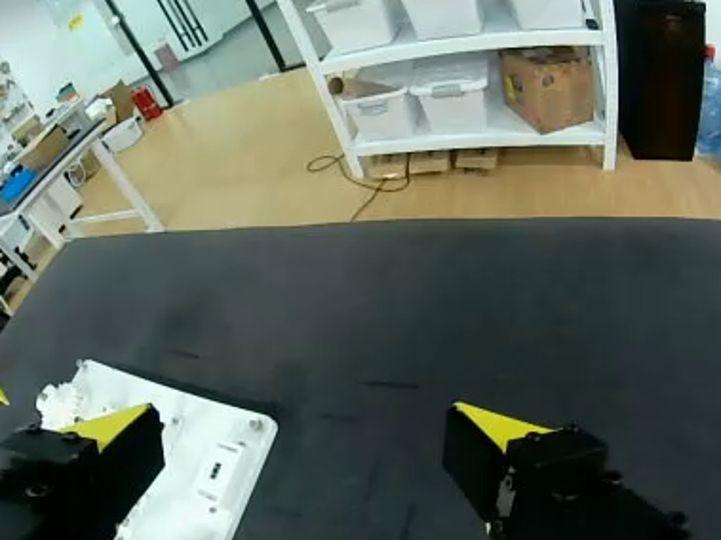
(1) The spot at pixel 6,116 is how far from the camera?
Solution: 7.5 ft
(2) The spot at pixel 263,27 is how far from the camera?
Solution: 8.8 ft
(3) The spot at pixel 565,392 is how far from the camera?
Solution: 0.8 ft
(4) The spot at pixel 136,65 is how far from the camera?
Solution: 9.8 ft
(5) The spot at pixel 297,468 is how far from the camera?
Solution: 0.9 ft
(6) The spot at pixel 326,21 is how far from the camera?
Solution: 4.2 ft
